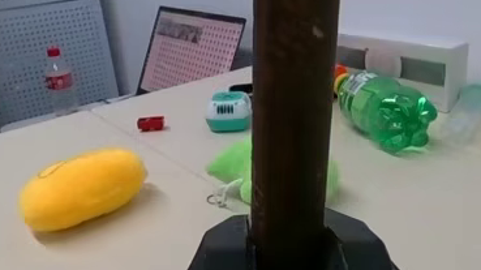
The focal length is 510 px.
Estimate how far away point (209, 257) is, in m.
0.08
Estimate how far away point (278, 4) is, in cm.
7.1
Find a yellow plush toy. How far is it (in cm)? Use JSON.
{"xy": [86, 187], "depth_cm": 41.3}
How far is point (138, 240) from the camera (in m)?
0.40
